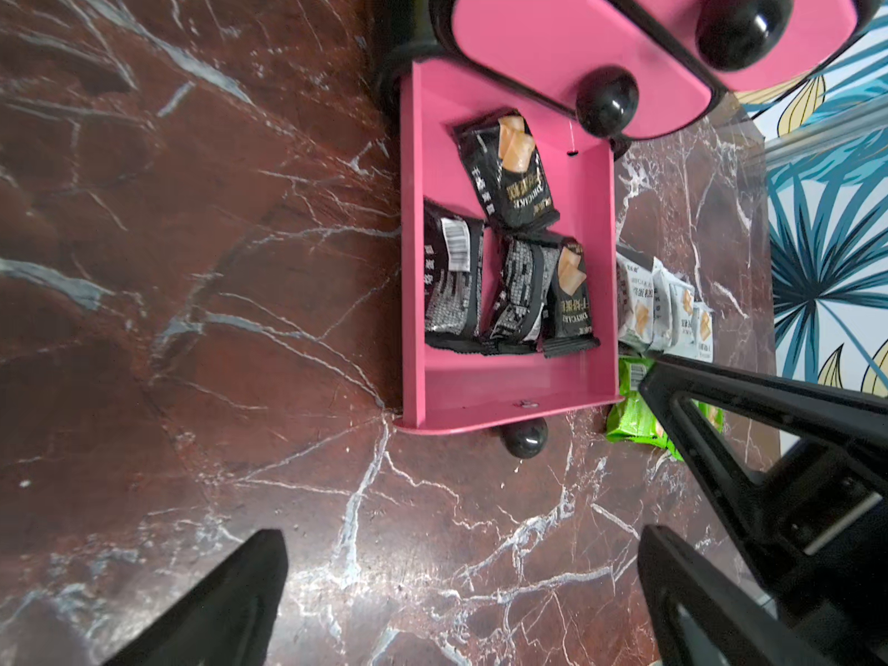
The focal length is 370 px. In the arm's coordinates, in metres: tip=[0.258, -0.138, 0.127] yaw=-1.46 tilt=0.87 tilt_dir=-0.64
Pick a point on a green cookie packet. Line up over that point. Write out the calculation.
Green cookie packet: pixel (634, 424)
Going straight down, the gripper lands at: (316, 465)
Error right in the picture ≈ 0.256 m
Error up in the picture ≈ 0.004 m
Picture right, in the arm's axes = (cos(yaw), sin(yaw)) = (cos(-1.46), sin(-1.46)) = (0.111, -0.994)
Picture up, in the arm's axes = (-sin(yaw), cos(yaw)) = (0.994, 0.111)
Move = error right × picture right + error up × picture up = 0.256 × (0.111, -0.994) + 0.004 × (0.994, 0.111) = (0.032, -0.254) m
New position = tip + move = (0.258, -0.138) + (0.032, -0.254) = (0.290, -0.392) m
Length of the move = √(0.032² + (-0.254)²) = 0.256 m
Lined up before the move (within 0.02 m)? 0.256 ≥ 0.02, so no
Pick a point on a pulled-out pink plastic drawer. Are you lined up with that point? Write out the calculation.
Pulled-out pink plastic drawer: pixel (464, 392)
Going straight down, the gripper lands at: (316, 465)
Error right in the picture ≈ 0.084 m
Error up in the picture ≈ 0.032 m
Picture right, in the arm's axes = (cos(yaw), sin(yaw)) = (cos(-1.46), sin(-1.46)) = (0.111, -0.994)
Picture up, in the arm's axes = (-sin(yaw), cos(yaw)) = (0.994, 0.111)
Move = error right × picture right + error up × picture up = 0.084 × (0.111, -0.994) + 0.032 × (0.994, 0.111) = (0.041, -0.080) m
New position = tip + move = (0.258, -0.138) + (0.041, -0.080) = (0.299, -0.218) m
Length of the move = √(0.041² + (-0.080)²) = 0.090 m
Lined up (within 0.02 m)? 0.090 ≥ 0.02, so no
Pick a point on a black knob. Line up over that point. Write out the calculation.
Black knob: pixel (741, 26)
Going straight down, the gripper lands at: (316, 465)
Error right in the picture ≈ 0.097 m
Error up in the picture ≈ 0.160 m
Picture right, in the arm's axes = (cos(yaw), sin(yaw)) = (cos(-1.46), sin(-1.46)) = (0.111, -0.994)
Picture up, in the arm's axes = (-sin(yaw), cos(yaw)) = (0.994, 0.111)
Move = error right × picture right + error up × picture up = 0.097 × (0.111, -0.994) + 0.160 × (0.994, 0.111) = (0.170, -0.079) m
New position = tip + move = (0.258, -0.138) + (0.170, -0.079) = (0.428, -0.217) m
Length of the move = √(0.170² + (-0.079)²) = 0.187 m
Lined up before the move (within 0.02 m)? 0.187 ≥ 0.02, so no
